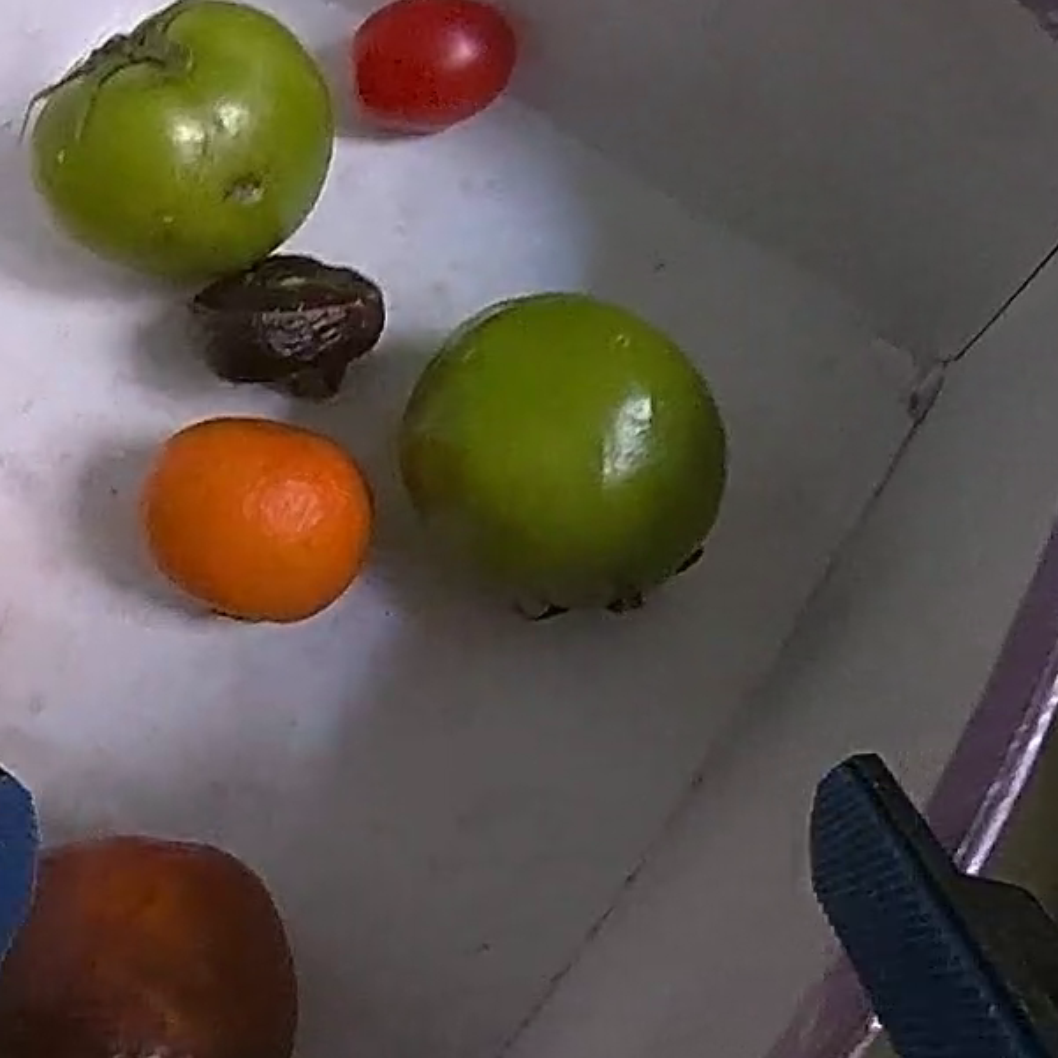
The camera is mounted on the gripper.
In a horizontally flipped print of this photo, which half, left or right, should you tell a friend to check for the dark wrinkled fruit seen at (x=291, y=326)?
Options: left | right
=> right
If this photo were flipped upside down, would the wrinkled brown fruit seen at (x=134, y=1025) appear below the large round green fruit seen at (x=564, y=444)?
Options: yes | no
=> no
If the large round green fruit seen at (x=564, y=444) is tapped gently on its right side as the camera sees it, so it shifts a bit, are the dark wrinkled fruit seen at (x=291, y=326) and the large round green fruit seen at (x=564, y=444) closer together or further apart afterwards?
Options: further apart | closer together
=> closer together
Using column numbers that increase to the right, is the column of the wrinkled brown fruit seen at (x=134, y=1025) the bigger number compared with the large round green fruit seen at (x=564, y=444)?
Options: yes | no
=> no
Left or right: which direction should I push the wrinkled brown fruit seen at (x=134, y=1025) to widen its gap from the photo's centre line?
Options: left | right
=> left
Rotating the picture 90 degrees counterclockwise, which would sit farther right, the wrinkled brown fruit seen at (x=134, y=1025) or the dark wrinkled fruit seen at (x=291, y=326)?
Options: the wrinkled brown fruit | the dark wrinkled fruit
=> the wrinkled brown fruit
